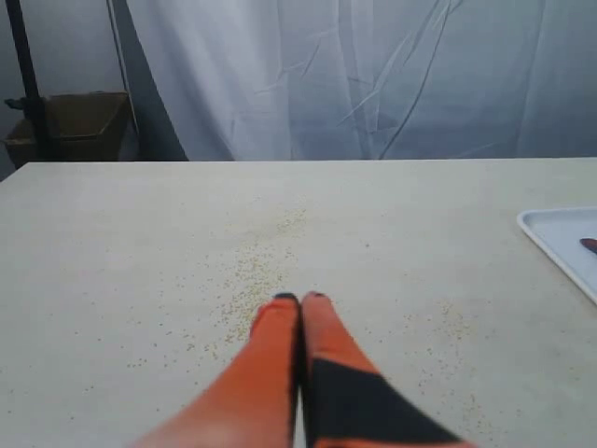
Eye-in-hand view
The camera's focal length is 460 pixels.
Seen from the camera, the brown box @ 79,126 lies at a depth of 34 inches.
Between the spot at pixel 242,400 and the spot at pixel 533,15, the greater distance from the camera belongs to the spot at pixel 533,15.
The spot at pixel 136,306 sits 16 inches from the camera.
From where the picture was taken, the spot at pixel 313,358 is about 3 inches away.
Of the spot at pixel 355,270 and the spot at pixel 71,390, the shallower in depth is the spot at pixel 71,390.
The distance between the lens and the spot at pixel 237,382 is 3 inches.
